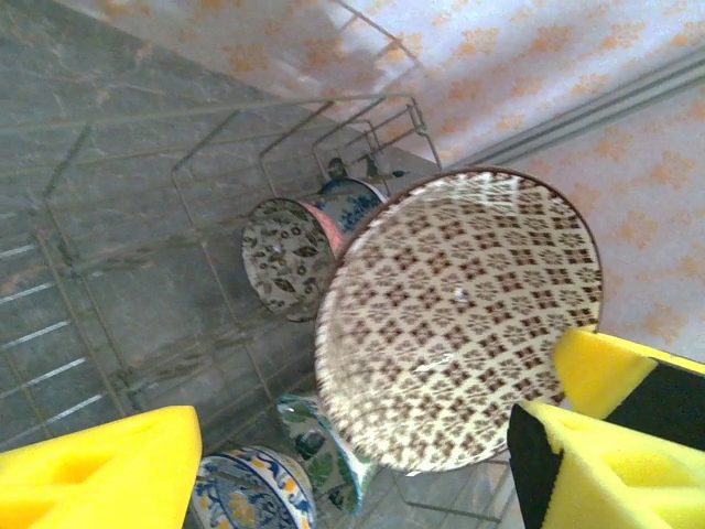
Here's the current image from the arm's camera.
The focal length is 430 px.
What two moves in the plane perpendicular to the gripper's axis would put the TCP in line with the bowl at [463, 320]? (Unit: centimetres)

The gripper should go 5.1 centimetres right and 3.8 centimetres down.

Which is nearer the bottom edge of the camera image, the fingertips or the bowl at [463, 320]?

The fingertips are closer to the bottom edge than the bowl at [463, 320].

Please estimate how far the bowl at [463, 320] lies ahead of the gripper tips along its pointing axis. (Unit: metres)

That'd be 0.100 metres.

